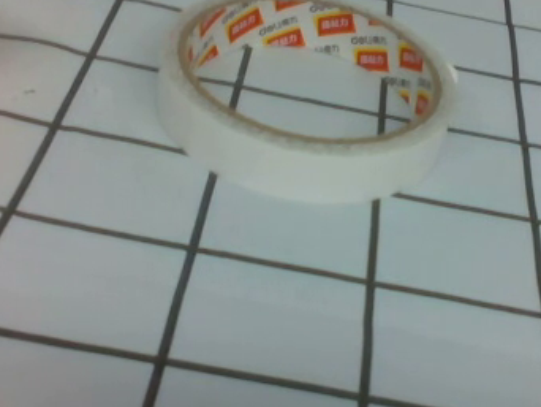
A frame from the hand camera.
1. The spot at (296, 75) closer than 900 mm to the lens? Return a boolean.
true
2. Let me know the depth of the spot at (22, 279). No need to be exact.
about 256 mm
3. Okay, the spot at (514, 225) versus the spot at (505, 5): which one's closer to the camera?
the spot at (514, 225)
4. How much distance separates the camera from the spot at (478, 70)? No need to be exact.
about 377 mm
